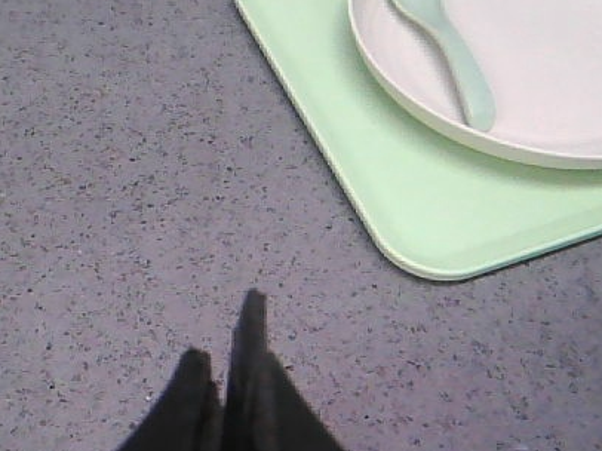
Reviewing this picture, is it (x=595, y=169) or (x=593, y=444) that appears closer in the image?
(x=593, y=444)

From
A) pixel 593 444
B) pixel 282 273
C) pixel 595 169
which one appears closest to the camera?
pixel 593 444

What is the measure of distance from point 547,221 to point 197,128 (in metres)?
0.191

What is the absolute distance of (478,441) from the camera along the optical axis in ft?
1.018

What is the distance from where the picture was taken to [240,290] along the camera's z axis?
1.130 feet

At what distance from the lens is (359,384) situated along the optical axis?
1.052ft

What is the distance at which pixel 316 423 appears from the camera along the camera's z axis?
0.297 ft

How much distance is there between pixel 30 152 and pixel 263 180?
12.8cm

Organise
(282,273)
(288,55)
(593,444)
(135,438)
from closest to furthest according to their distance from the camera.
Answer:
(135,438) < (593,444) < (282,273) < (288,55)

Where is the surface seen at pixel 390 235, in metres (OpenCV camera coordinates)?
(0.044, 0.005, 0.368)

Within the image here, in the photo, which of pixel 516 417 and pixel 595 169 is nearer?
pixel 516 417

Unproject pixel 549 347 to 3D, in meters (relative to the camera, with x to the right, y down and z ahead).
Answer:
(0.111, 0.055, 0.340)

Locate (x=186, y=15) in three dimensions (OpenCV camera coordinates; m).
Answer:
(-0.074, -0.134, 0.465)

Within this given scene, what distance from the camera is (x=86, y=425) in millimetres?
298

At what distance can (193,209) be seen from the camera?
371 millimetres

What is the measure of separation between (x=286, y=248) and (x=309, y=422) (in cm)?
27.1

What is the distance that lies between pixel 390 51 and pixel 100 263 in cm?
21.6

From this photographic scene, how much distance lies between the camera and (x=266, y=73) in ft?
1.433

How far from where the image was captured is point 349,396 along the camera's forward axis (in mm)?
317

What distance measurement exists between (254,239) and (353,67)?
139 mm

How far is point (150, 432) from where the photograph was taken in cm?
8.7

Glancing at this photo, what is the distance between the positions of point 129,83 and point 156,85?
0.052ft

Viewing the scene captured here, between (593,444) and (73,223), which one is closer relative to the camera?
(593,444)
